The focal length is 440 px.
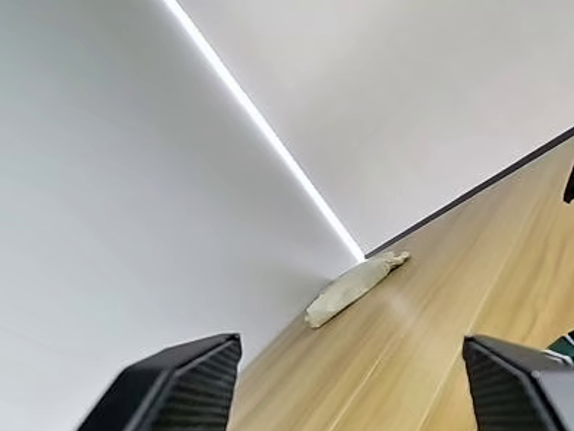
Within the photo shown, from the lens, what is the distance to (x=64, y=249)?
745mm

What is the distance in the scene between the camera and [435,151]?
0.911 metres

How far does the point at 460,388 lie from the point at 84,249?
652 mm

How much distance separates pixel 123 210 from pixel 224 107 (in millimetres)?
335

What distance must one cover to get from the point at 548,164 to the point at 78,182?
0.792 m

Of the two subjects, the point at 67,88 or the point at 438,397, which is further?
the point at 67,88

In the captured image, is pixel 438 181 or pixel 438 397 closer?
pixel 438 397

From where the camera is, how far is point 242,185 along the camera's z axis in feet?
3.230

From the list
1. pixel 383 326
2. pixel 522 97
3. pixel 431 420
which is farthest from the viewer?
pixel 522 97

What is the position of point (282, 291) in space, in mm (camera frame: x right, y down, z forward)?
(-10, 164, 945)

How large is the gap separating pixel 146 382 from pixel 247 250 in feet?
2.866

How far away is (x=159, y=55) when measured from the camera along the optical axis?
39.22 inches

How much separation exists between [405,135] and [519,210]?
1.189 ft

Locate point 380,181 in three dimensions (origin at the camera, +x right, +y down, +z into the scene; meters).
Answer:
(0.211, -0.076, 0.993)

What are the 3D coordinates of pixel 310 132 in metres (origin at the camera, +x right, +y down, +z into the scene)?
(0.054, -0.180, 1.019)

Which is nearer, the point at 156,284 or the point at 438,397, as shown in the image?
the point at 438,397

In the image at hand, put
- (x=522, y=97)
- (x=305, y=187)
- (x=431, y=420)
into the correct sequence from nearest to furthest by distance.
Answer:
(x=431, y=420), (x=522, y=97), (x=305, y=187)

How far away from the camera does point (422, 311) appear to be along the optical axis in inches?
20.45

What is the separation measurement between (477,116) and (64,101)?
738mm

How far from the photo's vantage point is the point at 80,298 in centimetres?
72.8

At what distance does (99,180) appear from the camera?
0.828 metres

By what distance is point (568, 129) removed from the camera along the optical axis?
2.578ft

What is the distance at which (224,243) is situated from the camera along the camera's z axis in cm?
91.7
